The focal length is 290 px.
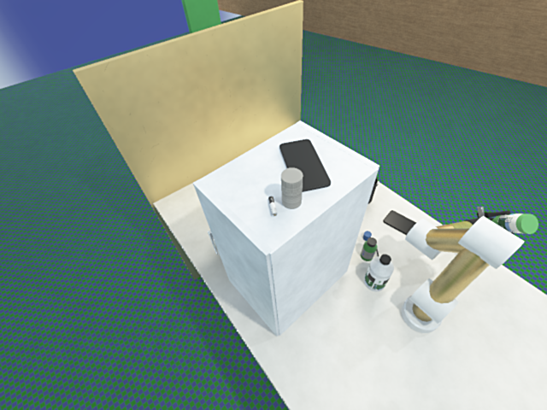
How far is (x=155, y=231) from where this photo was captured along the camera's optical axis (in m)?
2.027

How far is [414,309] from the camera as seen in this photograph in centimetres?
83.5

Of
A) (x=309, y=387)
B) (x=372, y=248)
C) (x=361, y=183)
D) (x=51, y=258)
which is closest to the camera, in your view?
(x=361, y=183)

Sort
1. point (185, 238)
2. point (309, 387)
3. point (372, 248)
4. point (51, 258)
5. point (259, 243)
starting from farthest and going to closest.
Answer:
point (51, 258) → point (185, 238) → point (372, 248) → point (309, 387) → point (259, 243)

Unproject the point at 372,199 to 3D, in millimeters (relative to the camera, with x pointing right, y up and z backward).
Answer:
(398, 22, -1163)

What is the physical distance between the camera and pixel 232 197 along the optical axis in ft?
1.925

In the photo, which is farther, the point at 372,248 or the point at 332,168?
the point at 372,248

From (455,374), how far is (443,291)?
0.805 ft

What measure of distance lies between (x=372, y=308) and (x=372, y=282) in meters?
0.082

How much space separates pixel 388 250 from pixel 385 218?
0.460 feet

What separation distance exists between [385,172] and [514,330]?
1.584 metres

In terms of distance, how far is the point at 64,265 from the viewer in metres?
1.884

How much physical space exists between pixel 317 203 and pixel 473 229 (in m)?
0.364

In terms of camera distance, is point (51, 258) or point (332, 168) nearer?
point (332, 168)

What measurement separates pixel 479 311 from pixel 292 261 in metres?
0.683

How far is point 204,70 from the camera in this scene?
3.345 ft

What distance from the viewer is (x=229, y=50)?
1033mm

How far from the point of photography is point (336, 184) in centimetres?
59.7

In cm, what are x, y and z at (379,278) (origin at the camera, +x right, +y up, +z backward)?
(31.6, -21.7, -85.7)

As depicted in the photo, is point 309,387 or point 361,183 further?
point 309,387

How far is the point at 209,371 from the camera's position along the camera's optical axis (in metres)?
1.441

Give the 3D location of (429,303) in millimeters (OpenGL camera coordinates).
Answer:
(410, -259, -758)

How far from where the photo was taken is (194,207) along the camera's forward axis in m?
1.201
